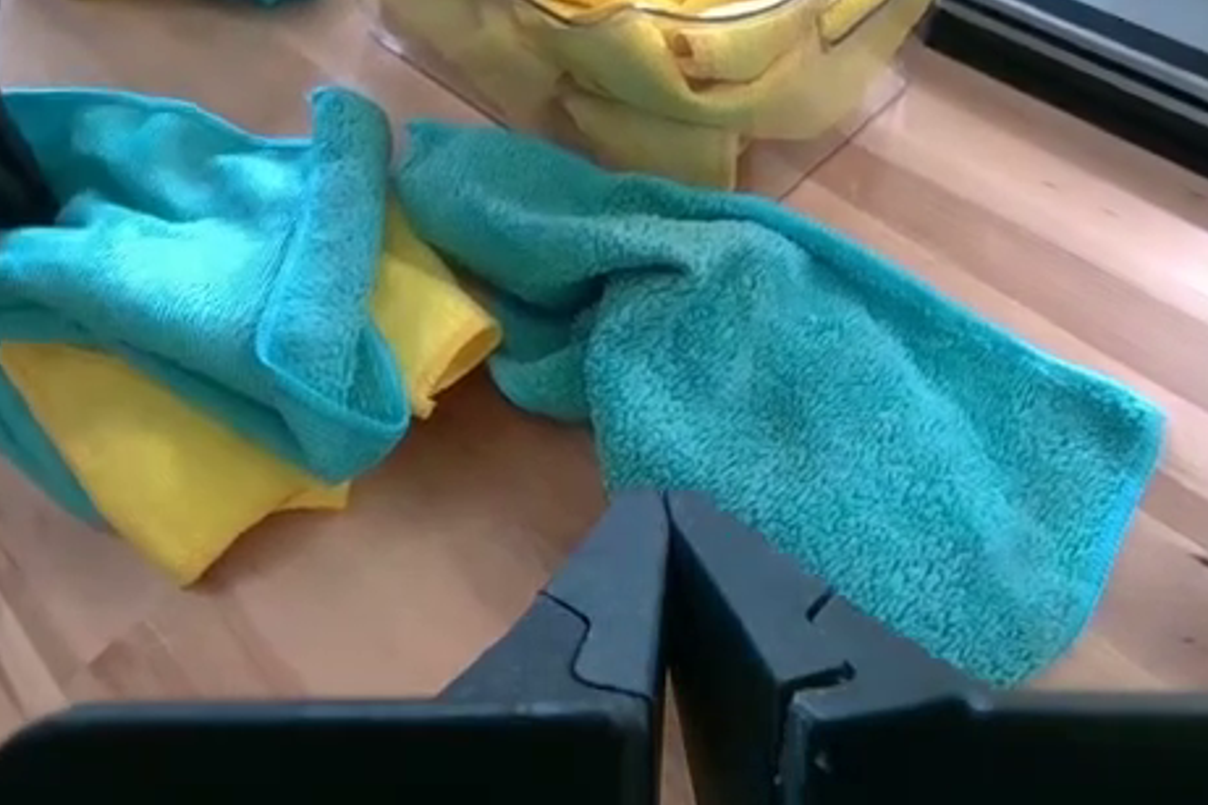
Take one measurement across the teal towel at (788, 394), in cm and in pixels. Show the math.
Real size: about 25.5 cm
Opposite edges: (400, 196), (1112, 560)
Size in pixels = sqrt((1112 - 400)^2 + (560 - 196)^2) = 800 px
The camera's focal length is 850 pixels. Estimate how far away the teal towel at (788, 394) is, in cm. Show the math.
Distance = focal length * real size / size in pixels = 850 * 25.5 / 800 = 27.1 cm
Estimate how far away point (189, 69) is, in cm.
40.7
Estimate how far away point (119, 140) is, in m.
0.321
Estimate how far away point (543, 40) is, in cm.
28.5
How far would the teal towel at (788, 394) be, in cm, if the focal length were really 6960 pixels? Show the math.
Distance = focal length * real size / size in pixels = 6960 * 25.5 / 800 = 221.8 cm
